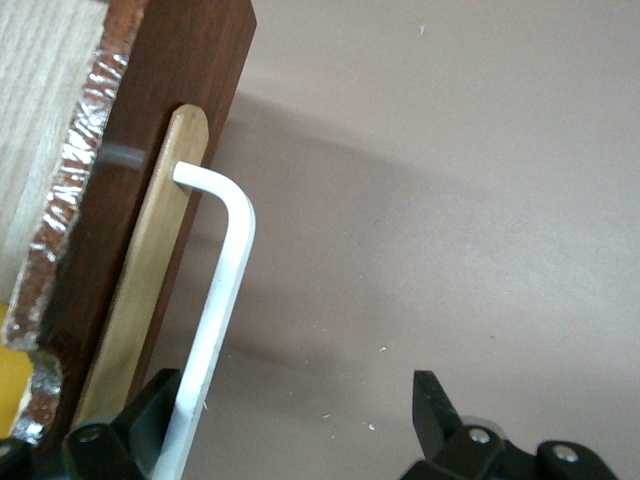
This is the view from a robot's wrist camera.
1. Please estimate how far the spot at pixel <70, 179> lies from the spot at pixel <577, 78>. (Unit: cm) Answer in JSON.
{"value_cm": 32.6}
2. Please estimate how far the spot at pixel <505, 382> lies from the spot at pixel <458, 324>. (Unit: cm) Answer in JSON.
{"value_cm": 5.0}
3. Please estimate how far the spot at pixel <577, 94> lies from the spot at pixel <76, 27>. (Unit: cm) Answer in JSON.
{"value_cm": 31.7}
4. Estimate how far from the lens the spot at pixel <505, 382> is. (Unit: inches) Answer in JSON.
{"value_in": 10.5}
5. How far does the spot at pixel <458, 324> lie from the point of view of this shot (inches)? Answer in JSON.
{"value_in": 10.7}
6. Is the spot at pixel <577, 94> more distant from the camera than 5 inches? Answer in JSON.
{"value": true}
